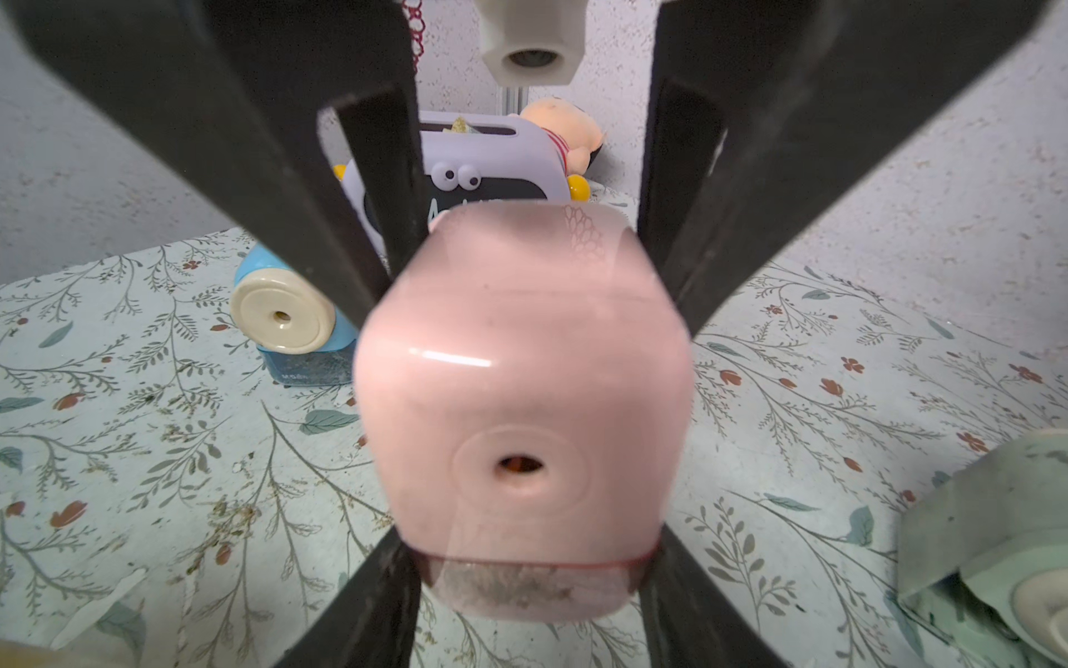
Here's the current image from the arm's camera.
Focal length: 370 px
### I'm about to grab the pink sharpener. How wide is it? Measure in cm. Digits only.
4.9

